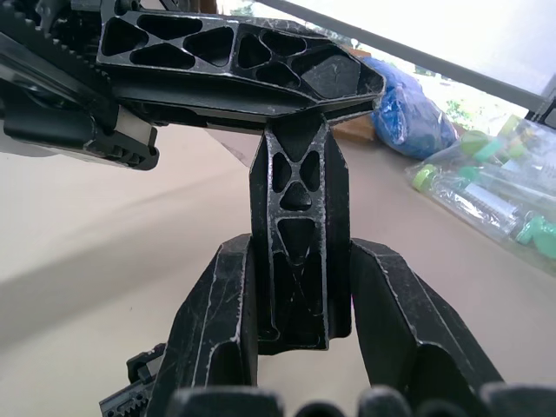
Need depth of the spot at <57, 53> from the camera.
about 73 mm
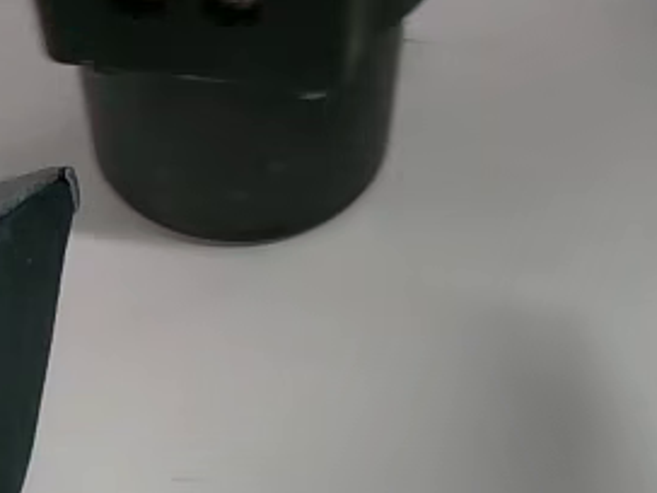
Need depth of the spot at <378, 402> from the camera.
about 124 mm
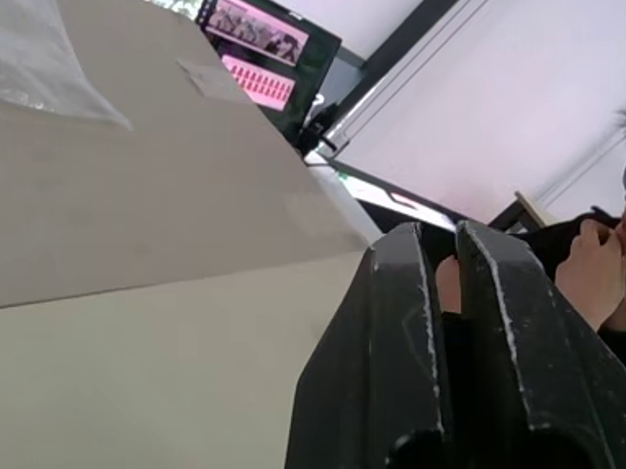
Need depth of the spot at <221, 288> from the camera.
about 458 mm
